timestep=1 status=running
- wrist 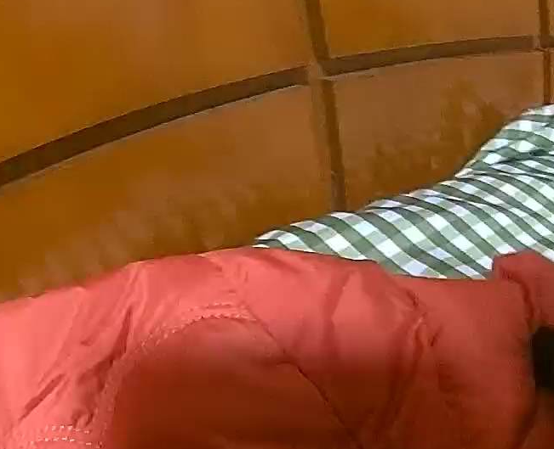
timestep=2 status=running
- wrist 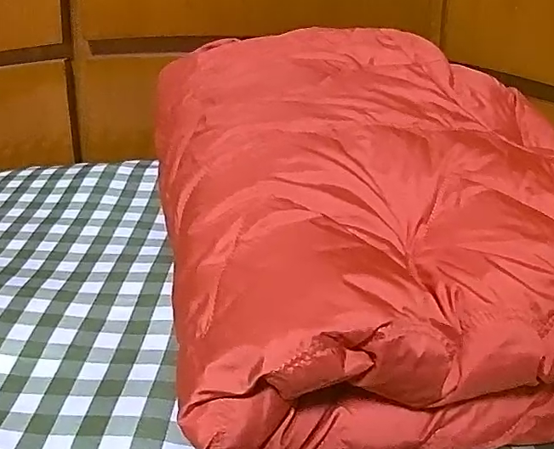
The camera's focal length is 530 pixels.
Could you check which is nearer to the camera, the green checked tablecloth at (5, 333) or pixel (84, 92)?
green checked tablecloth at (5, 333)
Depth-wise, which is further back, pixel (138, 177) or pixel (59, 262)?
pixel (138, 177)
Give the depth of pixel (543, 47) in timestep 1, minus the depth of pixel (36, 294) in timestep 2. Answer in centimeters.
30.0
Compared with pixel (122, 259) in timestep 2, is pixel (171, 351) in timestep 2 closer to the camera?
yep
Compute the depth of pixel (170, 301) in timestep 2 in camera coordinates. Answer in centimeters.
32.3
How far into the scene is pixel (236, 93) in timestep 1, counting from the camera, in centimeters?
42.5
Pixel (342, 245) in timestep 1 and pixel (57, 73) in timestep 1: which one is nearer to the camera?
pixel (57, 73) in timestep 1
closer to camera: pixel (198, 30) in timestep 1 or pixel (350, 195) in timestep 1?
pixel (198, 30) in timestep 1
